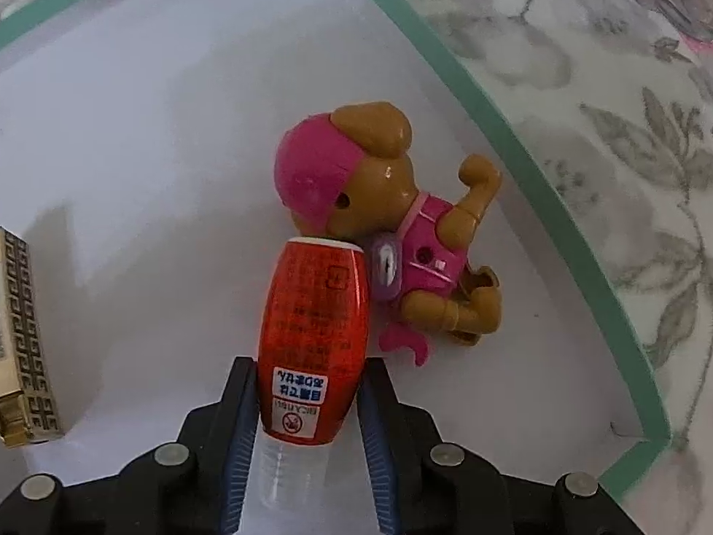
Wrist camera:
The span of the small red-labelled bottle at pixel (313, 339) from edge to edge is 25 mm.
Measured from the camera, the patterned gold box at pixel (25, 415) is 119 mm away.
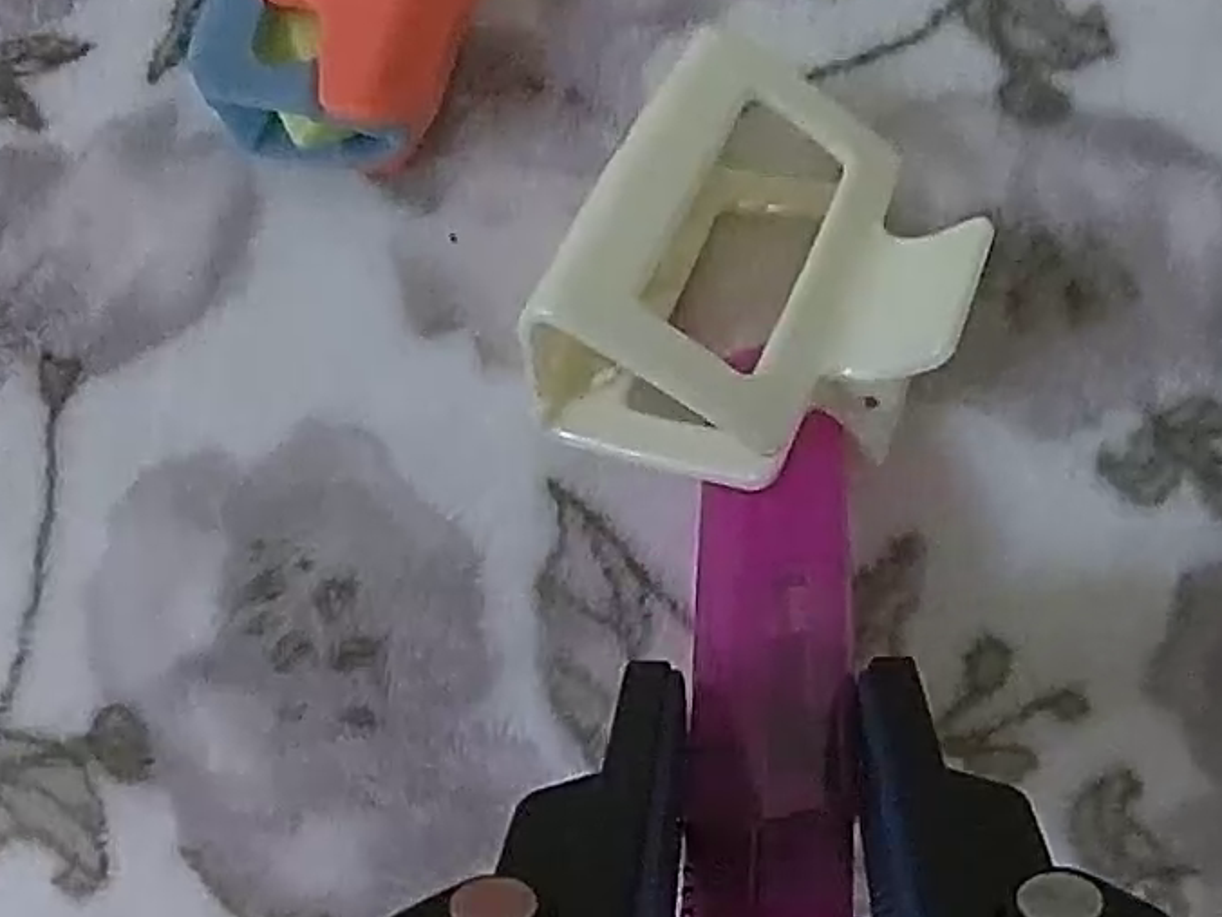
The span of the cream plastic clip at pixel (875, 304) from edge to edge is 47 mm.
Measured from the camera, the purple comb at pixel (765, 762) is 119 mm away.
